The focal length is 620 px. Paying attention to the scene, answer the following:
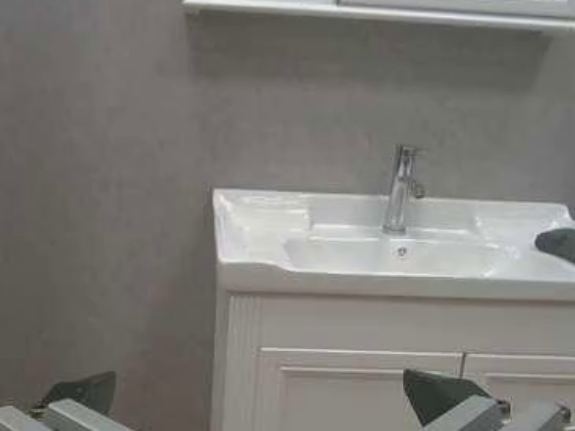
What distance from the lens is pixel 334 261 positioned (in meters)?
1.268

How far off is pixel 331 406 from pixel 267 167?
557mm

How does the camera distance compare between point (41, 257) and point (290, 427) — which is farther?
point (41, 257)

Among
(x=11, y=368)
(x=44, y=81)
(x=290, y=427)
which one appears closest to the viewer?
(x=290, y=427)

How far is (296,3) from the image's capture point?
3.864 feet

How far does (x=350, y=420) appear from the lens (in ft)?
3.276

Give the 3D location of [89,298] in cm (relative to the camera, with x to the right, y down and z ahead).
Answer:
(-44.6, 18.6, 135.4)

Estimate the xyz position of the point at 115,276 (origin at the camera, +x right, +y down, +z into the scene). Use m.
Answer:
(-0.383, 0.135, 1.352)

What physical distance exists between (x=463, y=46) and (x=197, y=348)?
0.881 m

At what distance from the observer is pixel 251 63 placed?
1296 mm

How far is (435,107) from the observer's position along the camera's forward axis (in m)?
1.369

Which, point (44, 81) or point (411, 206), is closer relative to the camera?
point (44, 81)

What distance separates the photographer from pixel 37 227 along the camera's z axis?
130.4cm

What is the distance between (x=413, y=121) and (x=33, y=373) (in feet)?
3.369

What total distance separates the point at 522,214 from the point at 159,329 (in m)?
0.849

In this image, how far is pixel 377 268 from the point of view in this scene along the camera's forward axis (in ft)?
4.192

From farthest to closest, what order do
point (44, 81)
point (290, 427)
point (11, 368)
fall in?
point (11, 368) > point (44, 81) > point (290, 427)

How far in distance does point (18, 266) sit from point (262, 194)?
56.2 cm

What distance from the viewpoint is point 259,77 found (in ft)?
4.281

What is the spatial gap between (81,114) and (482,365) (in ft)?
2.976

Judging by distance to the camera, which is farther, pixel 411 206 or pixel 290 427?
pixel 411 206

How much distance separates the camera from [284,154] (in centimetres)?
134.6

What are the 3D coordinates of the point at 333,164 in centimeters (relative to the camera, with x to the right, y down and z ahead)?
(9.8, -11.0, 136.5)
